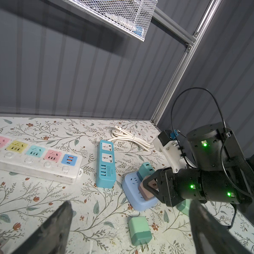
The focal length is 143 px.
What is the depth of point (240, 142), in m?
0.594
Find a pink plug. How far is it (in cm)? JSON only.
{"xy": [144, 191], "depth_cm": 37.9}
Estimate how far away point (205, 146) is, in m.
0.229
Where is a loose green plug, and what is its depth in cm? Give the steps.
Position in the image: (140, 229)
Edge pixels: (129, 232), (149, 228)
Span in pixels = √((149 - 129)² + (232 - 228)²) = 20 px
Actual span ≈ 4.6 cm
Depth = focal length · actual span / span in pixels = 143 · 4.6 / 20 = 32.9 cm
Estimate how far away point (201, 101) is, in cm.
72.0
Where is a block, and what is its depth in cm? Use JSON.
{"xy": [137, 202], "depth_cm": 36.8}
